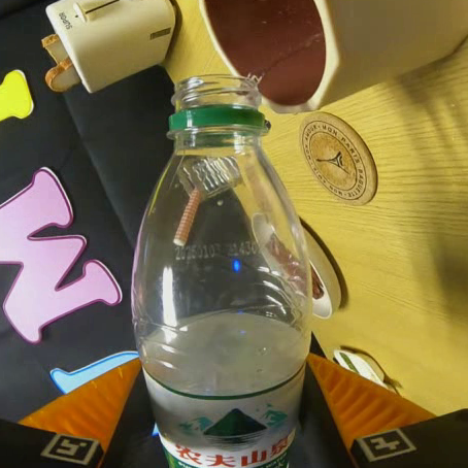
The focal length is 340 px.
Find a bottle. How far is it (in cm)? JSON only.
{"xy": [219, 282], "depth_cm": 9.1}
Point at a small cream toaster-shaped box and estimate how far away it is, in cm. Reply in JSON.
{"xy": [113, 23], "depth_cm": 33.4}
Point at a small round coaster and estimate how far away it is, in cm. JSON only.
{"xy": [338, 157], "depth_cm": 28.1}
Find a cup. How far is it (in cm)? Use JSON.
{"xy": [333, 12], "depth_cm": 7.7}
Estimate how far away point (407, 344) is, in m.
0.33
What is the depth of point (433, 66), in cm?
15.2
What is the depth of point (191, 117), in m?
0.10
